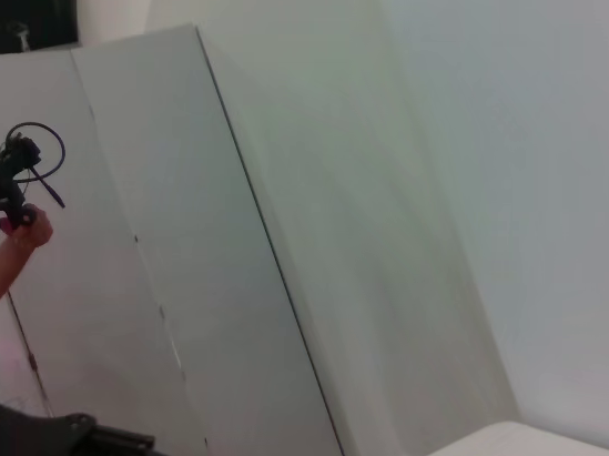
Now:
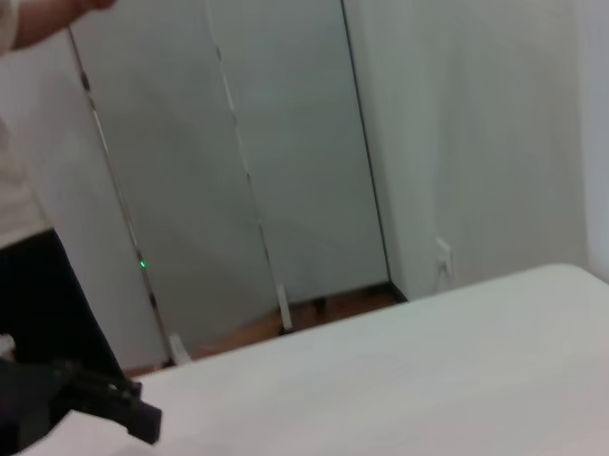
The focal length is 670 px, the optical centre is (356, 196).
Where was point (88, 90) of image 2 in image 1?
[35, 370]
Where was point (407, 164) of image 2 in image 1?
[360, 384]
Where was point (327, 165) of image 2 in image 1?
[284, 405]
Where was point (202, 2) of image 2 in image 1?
[148, 270]
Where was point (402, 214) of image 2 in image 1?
[364, 439]
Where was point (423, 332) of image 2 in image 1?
out of view
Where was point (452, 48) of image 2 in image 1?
[375, 263]
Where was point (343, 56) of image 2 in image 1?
[284, 295]
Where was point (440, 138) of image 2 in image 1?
[383, 347]
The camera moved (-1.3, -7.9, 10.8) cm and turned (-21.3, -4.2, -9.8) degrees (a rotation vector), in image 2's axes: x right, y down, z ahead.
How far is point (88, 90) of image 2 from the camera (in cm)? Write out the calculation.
Same point in image 1: (35, 370)
Lens distortion: small
Without the rotation = (35, 370) rotated by (21.3, 4.2, 9.8) degrees = (94, 66)
Shift in y = 66 − 90 = -24 px
Pixels from centre = 66 − 196 = -130 px
Depth = (focal length × move down − pixels from centre × move ahead) ÷ shift = (670 × (-7.9) − (-130) × 10.8) ÷ (-24) = (-5293 − (-1404)) ÷ (-24) = -3889 ÷ (-24) = 162.0 cm
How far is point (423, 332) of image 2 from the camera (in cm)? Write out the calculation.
Same point in image 1: out of view, so can't triangulate
Estimated depth ≈ 66.6 cm
